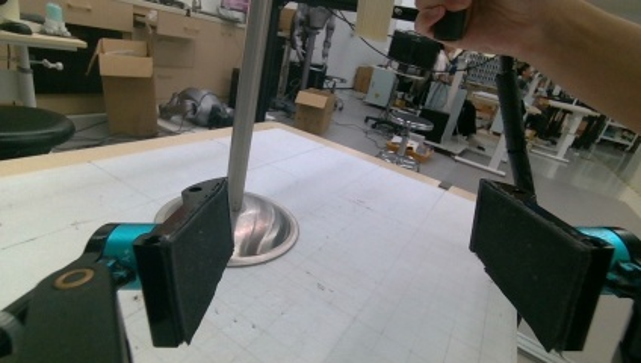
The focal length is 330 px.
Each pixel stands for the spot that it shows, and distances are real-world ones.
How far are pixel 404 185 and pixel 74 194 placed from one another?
46.3 cm

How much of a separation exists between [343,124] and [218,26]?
5.203ft

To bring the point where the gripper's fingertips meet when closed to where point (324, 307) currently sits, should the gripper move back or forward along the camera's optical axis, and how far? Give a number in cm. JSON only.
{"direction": "forward", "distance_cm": 15.7}

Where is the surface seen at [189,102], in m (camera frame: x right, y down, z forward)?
(-1.003, -0.607, 2.507)

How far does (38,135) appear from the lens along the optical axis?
3.067 ft

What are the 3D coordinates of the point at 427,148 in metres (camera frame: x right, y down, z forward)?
(1.001, -0.304, 3.088)

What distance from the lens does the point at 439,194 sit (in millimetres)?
563

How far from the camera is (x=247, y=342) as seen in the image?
226 mm

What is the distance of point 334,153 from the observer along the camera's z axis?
65.6cm

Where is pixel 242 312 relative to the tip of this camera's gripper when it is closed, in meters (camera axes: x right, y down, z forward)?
(-0.069, 0.092, 0.135)

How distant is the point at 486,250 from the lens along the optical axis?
94 mm

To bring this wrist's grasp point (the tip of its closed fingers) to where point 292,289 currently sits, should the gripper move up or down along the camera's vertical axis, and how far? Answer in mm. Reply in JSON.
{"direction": "down", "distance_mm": 86}

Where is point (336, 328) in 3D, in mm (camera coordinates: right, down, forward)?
(12, 114, 253)

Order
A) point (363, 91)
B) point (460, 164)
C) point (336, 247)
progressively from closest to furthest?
1. point (336, 247)
2. point (460, 164)
3. point (363, 91)

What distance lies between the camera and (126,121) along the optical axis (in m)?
2.095

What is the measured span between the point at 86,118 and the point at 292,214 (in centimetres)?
242.1

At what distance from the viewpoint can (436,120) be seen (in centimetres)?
333.1

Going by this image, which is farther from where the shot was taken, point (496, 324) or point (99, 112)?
point (99, 112)

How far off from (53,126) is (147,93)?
1.165m

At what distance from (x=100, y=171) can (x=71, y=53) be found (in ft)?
7.382

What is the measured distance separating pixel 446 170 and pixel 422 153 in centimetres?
25.6

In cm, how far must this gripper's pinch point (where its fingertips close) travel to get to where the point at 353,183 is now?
41.5

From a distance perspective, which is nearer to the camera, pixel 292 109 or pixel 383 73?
pixel 292 109

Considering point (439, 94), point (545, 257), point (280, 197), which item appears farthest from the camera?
point (439, 94)

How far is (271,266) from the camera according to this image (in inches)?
11.95

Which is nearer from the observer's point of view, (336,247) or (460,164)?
(336,247)

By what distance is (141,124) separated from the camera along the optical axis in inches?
84.27
